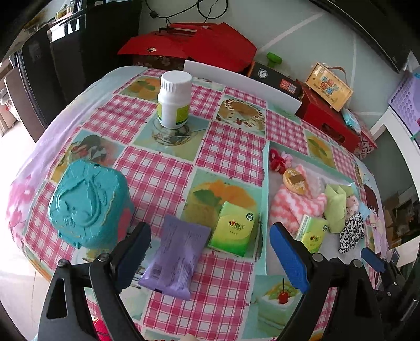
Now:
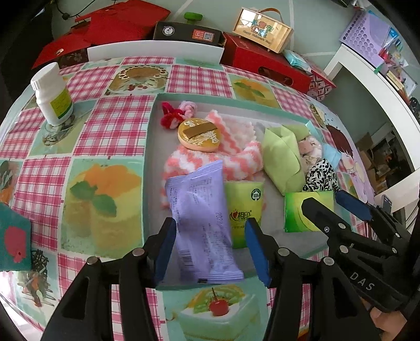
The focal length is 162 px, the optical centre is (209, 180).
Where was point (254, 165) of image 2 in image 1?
[323, 209]
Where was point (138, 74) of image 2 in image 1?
[241, 109]
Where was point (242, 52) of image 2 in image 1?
[313, 108]
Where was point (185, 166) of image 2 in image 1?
[289, 201]
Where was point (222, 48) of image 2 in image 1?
[300, 102]
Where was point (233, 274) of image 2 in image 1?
hidden
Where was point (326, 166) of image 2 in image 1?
[359, 217]
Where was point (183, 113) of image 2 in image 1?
[284, 161]
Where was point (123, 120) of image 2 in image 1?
[238, 151]
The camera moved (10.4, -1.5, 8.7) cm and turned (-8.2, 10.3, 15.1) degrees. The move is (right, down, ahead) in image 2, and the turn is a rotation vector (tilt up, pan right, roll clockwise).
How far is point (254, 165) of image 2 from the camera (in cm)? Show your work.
In image 1: (323, 209)
Lens distortion: too large to triangulate
Depth: about 16.3 cm
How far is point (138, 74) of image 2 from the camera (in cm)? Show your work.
In image 1: (241, 109)
Lens distortion: too large to triangulate
Depth: about 25.0 cm
